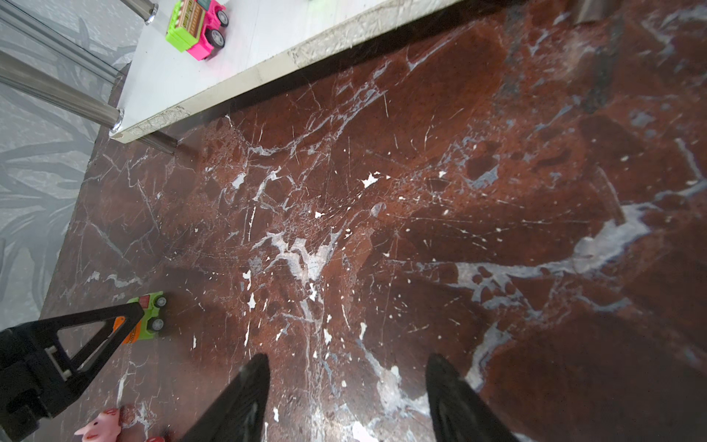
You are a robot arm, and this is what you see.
Input: Lateral shift needed to align the end effector with the pink pig at (104, 422), in millimeters?
Output: 251 left
Input: Which vertical adjustment, up or down in the camera picture, aims the jaws straight at the pink pig at (104, 422)?
Output: down
Input: the depth at the pink pig at (104, 422), in millimeters? Just the number.
Output: 263
